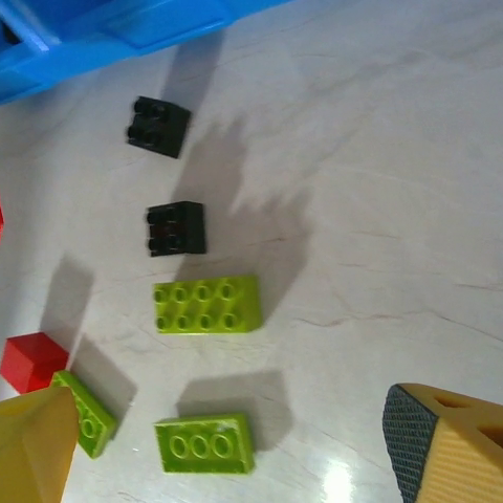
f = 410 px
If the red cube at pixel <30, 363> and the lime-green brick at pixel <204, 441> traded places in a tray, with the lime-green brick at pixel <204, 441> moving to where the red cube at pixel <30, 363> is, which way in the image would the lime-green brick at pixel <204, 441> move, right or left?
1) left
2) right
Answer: 1
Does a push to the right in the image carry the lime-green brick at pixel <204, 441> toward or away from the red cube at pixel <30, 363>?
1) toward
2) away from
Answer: 2
